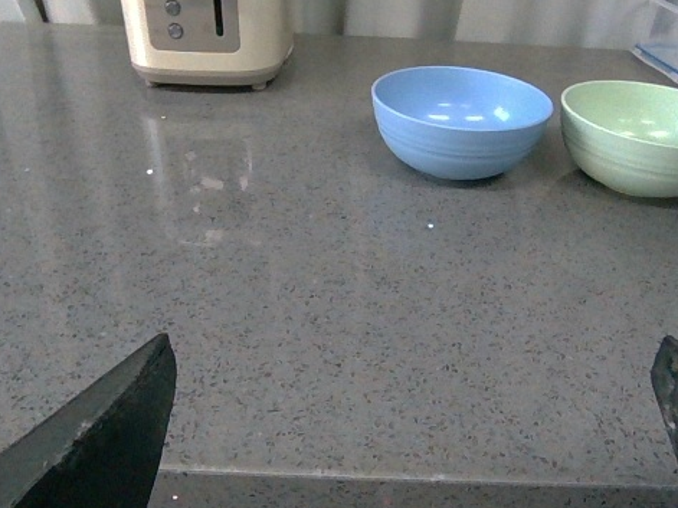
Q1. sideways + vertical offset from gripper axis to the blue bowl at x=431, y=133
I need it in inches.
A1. 1.6 inches to the right and 2.4 inches down

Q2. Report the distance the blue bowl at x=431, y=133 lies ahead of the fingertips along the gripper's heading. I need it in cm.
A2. 28.3 centimeters

